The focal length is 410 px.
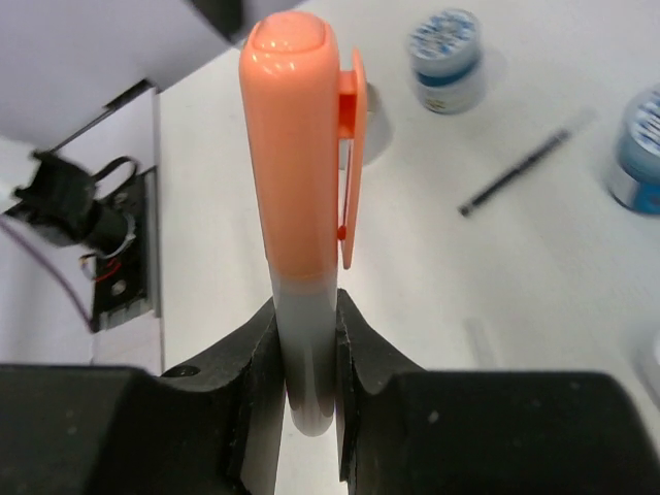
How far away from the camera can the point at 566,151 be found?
344mm

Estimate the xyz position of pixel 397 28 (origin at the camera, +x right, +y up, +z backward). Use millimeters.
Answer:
(83, 278, -495)

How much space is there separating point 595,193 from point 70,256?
25.96 inches

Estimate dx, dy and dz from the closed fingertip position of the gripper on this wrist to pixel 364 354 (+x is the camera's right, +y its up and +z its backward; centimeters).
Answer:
(1.4, -0.5, 6.3)

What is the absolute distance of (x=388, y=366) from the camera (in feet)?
0.26

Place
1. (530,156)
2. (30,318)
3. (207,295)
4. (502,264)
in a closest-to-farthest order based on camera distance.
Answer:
1. (502,264)
2. (530,156)
3. (207,295)
4. (30,318)

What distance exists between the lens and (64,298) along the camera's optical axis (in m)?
0.56

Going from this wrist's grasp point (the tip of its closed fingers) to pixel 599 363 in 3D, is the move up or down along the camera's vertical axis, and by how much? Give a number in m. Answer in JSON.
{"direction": "down", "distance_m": 0.059}

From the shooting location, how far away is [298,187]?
0.06 m

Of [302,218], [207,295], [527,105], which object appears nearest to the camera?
[302,218]

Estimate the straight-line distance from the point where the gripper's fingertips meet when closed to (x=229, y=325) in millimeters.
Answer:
293

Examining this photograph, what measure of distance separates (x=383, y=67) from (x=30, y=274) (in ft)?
1.99

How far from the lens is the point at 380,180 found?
1.356ft

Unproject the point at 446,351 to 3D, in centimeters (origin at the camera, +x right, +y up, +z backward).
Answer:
(9.2, -7.8, -32.0)

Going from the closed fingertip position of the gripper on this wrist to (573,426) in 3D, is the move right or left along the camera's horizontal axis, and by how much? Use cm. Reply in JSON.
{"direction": "right", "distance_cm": 2.5}

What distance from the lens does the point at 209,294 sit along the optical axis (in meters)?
0.45

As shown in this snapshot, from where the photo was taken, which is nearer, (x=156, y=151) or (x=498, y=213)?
(x=498, y=213)

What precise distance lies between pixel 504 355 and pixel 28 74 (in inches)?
31.22

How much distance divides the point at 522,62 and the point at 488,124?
3.07 inches

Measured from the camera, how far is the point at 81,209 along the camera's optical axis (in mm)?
448

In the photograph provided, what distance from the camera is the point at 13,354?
0.56 m

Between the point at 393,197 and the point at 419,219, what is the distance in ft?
0.12

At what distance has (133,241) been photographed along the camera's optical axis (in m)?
0.53

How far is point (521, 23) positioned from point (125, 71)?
0.61 meters

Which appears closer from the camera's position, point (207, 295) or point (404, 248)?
point (404, 248)

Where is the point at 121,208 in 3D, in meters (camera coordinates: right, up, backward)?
(-0.296, 0.063, -0.567)

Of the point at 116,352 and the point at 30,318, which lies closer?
the point at 116,352
